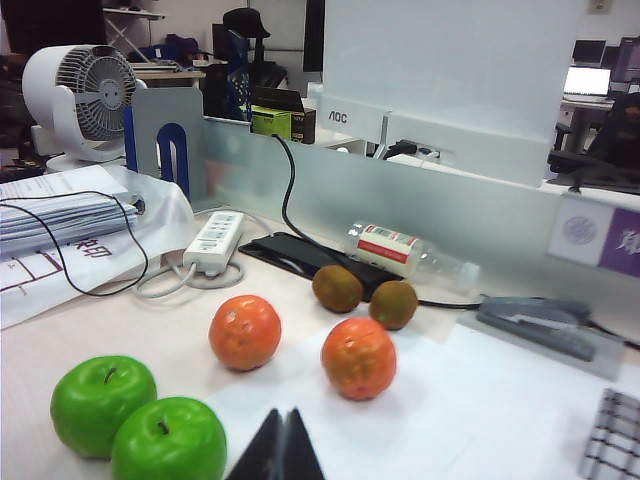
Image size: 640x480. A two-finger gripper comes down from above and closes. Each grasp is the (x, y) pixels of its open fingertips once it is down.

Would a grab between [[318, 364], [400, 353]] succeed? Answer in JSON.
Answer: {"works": true}

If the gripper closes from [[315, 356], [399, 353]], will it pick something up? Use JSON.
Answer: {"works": true}

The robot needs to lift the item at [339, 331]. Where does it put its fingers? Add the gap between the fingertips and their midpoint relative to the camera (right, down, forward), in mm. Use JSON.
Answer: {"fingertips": [[312, 352], [404, 363]], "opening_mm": 90, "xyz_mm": [32, 118, 448]}

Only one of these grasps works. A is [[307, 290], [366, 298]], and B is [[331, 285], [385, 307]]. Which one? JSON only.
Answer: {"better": "A", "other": "finger_hits_object"}

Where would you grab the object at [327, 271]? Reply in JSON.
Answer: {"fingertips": [[305, 289], [367, 299]]}

